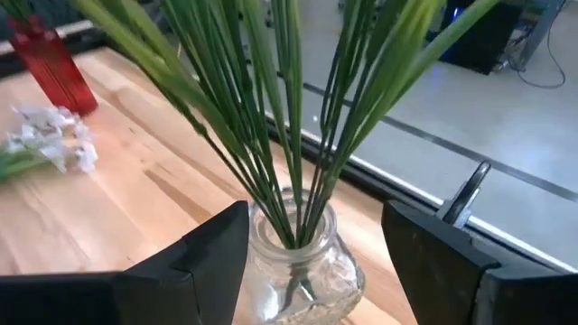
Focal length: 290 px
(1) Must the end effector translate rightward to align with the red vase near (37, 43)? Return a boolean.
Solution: False
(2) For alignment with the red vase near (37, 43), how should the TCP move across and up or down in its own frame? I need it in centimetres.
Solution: 33.1cm left, 6.8cm up
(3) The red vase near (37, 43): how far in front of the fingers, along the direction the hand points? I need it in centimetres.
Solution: About 29.2cm
